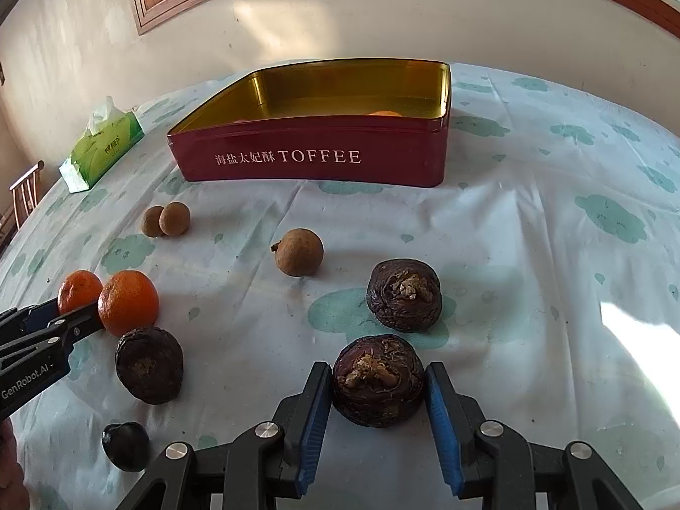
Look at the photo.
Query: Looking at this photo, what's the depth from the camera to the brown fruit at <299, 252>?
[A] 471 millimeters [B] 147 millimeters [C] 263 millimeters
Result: [B] 147 millimeters
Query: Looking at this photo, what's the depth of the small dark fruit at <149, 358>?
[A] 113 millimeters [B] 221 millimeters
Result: [A] 113 millimeters
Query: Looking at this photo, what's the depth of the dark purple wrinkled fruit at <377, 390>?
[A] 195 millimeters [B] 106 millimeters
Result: [B] 106 millimeters
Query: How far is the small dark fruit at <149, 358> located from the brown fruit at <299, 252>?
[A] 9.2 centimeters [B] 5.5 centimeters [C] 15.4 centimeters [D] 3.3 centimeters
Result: [A] 9.2 centimeters
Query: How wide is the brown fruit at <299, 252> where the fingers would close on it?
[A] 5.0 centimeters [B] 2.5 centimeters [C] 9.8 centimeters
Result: [B] 2.5 centimeters
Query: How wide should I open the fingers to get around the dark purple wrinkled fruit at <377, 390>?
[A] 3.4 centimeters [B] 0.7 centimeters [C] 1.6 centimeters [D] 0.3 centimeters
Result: [A] 3.4 centimeters
